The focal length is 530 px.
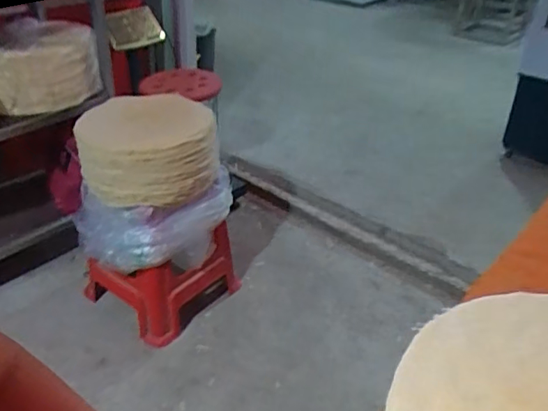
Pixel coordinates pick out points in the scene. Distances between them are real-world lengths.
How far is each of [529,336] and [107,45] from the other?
67.61 inches

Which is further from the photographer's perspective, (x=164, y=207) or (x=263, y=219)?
(x=263, y=219)

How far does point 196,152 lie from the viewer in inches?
57.37

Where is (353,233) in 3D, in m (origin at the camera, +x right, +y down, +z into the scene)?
(0.312, 0.111, 2.100)

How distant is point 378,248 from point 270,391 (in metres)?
0.768

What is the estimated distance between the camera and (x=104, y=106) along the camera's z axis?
163.2 centimetres

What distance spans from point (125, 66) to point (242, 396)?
1.425 meters

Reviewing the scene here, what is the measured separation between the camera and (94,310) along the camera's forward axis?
1828mm

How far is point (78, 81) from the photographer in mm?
1621

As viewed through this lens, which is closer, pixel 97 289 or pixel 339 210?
pixel 97 289

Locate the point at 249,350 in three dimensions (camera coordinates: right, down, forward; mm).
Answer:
(-80, 469, 1727)

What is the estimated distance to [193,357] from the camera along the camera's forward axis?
65.49 inches

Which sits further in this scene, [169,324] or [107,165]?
[169,324]

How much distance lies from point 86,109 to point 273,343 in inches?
37.13

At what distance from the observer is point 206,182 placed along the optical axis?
1461 mm

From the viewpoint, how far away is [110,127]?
157.4 centimetres

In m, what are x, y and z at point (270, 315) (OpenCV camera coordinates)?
(-0.011, 0.385, 1.852)

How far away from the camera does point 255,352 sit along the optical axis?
5.617 ft

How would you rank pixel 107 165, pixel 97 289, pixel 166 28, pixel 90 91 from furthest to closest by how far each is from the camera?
pixel 166 28, pixel 97 289, pixel 90 91, pixel 107 165

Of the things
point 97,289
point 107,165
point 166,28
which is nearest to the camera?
point 107,165

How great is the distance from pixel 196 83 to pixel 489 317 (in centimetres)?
169.8

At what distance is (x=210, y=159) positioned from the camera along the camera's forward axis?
1.453 meters

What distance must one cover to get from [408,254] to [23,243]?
1433mm
